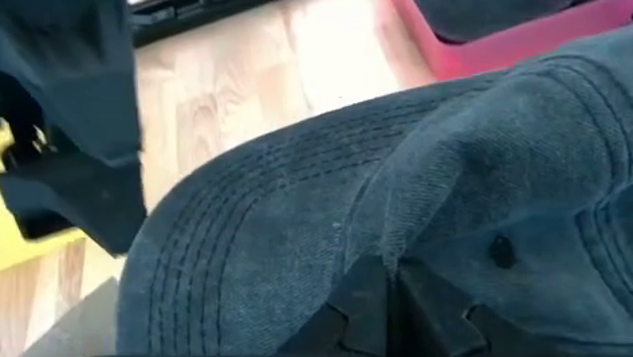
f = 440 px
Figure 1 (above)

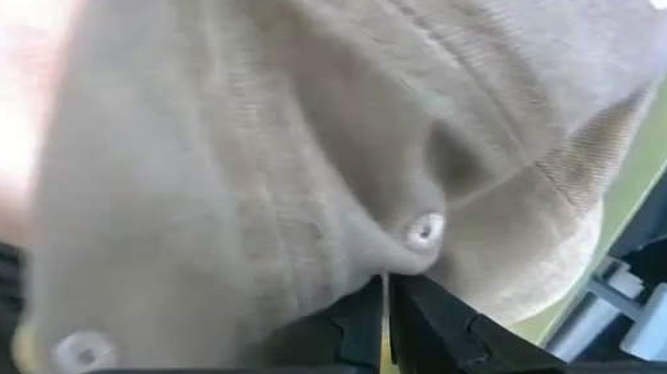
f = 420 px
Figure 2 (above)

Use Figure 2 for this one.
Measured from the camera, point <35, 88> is 147 mm away.
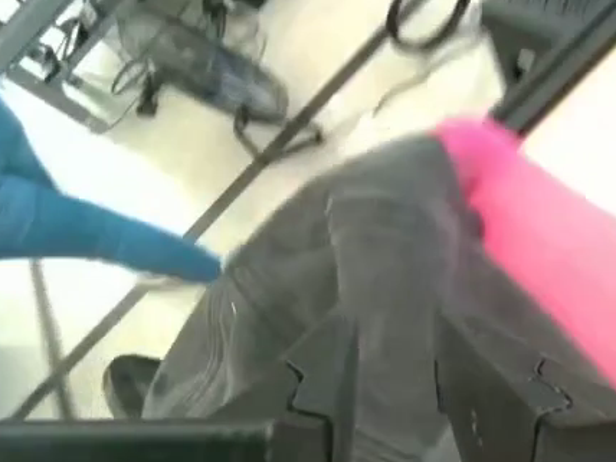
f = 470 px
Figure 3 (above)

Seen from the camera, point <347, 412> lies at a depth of 78 mm.
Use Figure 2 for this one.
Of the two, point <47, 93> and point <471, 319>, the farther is point <47, 93>.
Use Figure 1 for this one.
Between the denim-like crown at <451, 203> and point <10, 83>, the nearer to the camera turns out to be the denim-like crown at <451, 203>.
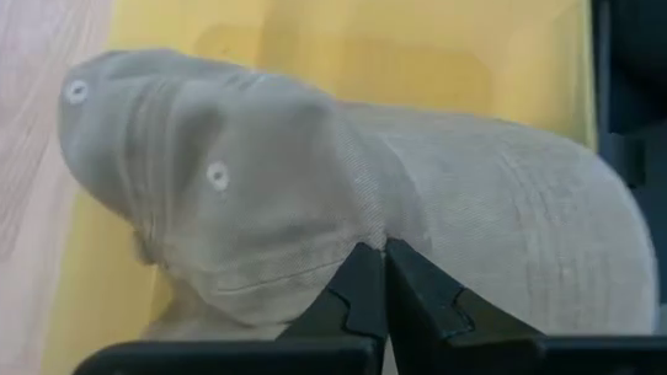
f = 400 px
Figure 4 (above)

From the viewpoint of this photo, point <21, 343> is 187 mm away.
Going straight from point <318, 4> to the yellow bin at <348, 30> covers 24 mm.
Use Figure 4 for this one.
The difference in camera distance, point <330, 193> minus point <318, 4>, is -118 mm.
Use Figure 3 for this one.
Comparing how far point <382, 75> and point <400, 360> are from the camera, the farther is point <382, 75>.
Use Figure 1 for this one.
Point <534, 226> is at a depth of 122 mm.
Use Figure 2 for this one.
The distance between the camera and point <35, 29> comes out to 141 mm.
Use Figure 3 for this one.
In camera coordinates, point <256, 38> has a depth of 1950 mm.
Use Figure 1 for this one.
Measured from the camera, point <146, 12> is 588 mm away.
